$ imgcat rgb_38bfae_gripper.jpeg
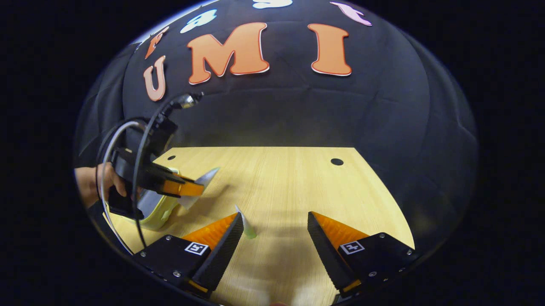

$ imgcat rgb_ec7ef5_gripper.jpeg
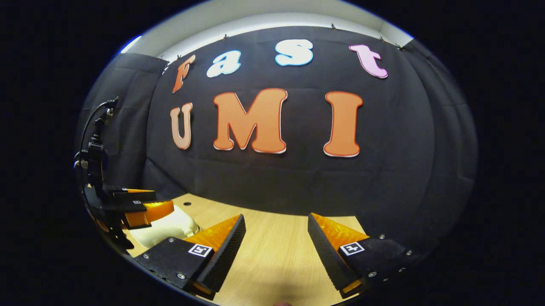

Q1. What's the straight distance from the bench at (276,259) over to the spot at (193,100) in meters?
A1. The distance is about 0.979 m.

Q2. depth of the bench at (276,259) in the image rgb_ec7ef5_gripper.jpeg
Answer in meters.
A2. Somewhere near 0.353 m.

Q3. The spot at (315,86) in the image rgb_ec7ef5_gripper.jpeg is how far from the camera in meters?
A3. It's about 0.484 m away.

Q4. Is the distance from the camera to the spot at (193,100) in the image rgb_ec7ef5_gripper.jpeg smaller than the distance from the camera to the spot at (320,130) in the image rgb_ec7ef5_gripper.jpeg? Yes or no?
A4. No

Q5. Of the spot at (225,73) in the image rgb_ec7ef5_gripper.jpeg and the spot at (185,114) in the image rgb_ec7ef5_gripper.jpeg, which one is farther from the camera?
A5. The spot at (185,114) in the image rgb_ec7ef5_gripper.jpeg, by depth.

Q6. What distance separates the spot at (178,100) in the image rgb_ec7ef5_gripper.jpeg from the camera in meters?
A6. About 0.680 m.

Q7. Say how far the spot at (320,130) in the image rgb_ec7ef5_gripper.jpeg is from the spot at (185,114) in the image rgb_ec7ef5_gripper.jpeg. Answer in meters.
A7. Roughly 0.762 m in a straight line.

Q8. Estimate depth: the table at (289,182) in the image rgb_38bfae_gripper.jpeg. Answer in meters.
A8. Roughly 0.430 m from the viewpoint.

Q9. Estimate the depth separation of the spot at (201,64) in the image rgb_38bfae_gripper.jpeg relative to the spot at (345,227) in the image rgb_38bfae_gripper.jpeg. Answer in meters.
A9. Roughly 0.290 m.

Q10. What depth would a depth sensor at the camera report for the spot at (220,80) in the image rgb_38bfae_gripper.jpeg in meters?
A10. The camera is 0.451 m from the spot at (220,80) in the image rgb_38bfae_gripper.jpeg.

